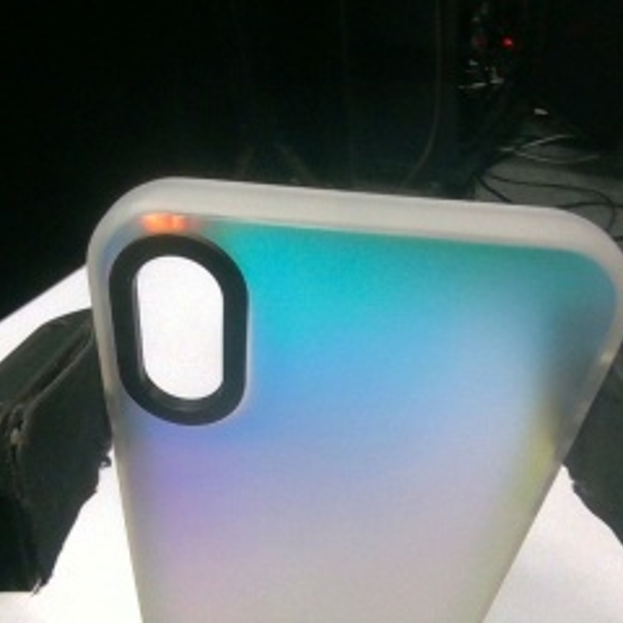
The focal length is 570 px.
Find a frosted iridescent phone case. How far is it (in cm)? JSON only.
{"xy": [346, 416], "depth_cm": 8.1}
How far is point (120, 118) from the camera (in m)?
1.251
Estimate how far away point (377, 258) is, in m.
0.069
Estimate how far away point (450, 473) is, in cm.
8.6
